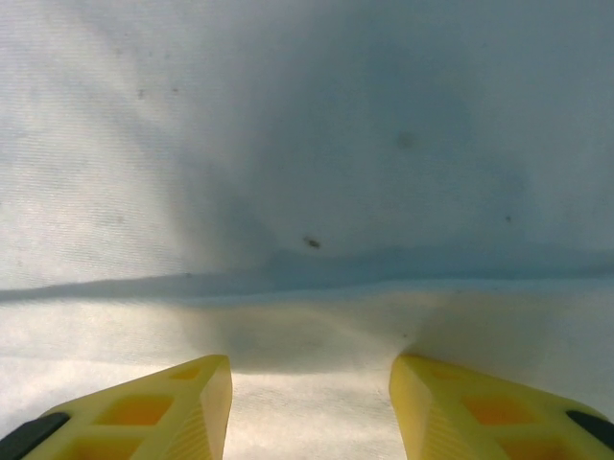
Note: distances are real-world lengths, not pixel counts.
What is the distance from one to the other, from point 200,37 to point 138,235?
49 millimetres

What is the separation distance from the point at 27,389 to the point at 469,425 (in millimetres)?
138

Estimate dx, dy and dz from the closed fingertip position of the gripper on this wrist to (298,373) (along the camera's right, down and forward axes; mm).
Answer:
(-4, 1, 4)

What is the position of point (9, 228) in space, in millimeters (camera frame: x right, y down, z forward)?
(-83, -1, 103)

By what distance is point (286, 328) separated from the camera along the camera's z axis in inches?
3.60

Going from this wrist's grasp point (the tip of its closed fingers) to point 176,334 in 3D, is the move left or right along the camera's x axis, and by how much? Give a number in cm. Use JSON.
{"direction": "left", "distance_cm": 3.8}

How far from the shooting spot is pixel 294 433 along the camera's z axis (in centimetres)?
10.6

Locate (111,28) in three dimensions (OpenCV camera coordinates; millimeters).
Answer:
(-39, -41, 74)

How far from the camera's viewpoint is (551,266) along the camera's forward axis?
0.239 ft

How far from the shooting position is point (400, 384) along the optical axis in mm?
89

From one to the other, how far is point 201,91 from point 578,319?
89 mm

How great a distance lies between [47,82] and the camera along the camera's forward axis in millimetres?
82

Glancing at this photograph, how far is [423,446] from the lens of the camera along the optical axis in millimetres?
75

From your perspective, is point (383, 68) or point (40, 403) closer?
point (383, 68)

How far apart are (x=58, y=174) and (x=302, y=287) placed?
0.066 m

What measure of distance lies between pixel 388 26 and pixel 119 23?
0.052 m

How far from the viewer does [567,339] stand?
7.7cm

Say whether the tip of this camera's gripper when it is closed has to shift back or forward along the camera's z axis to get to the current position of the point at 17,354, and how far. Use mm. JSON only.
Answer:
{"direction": "forward", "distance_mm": 28}

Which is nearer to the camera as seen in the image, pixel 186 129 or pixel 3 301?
pixel 186 129

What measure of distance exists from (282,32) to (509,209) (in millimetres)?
53

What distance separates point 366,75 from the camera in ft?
0.220

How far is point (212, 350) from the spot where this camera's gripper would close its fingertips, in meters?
0.029

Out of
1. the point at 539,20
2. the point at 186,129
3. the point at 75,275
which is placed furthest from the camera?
the point at 75,275

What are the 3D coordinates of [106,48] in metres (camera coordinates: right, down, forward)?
(-0.042, -0.038, 0.076)

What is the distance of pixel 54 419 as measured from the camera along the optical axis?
0.062 metres

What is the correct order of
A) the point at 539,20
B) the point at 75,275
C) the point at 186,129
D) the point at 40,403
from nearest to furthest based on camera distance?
the point at 539,20 < the point at 186,129 < the point at 75,275 < the point at 40,403

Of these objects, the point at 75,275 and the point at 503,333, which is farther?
the point at 75,275
